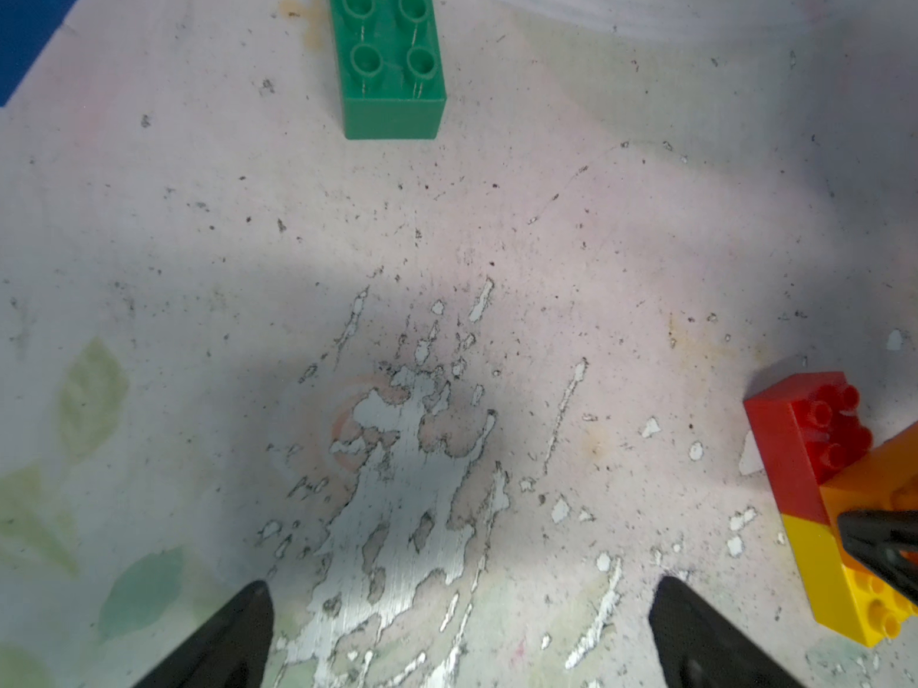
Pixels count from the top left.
Euclidean distance to the red brick at (792, 446) from fingertips: 14.1 centimetres
